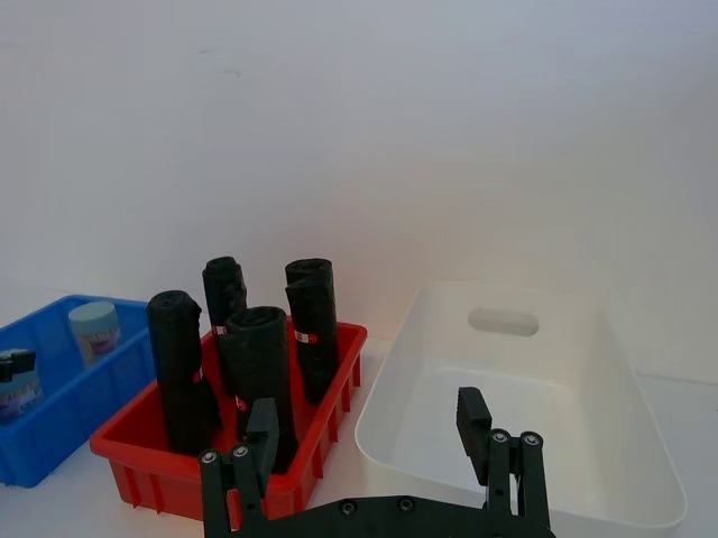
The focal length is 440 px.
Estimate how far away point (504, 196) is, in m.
0.503
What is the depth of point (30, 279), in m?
0.781
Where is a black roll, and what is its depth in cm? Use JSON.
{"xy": [310, 277], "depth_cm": 42.5}
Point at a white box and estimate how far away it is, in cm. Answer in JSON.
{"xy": [542, 353], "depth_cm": 50.0}
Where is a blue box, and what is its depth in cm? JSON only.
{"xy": [83, 397], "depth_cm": 42.9}
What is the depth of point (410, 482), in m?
0.251
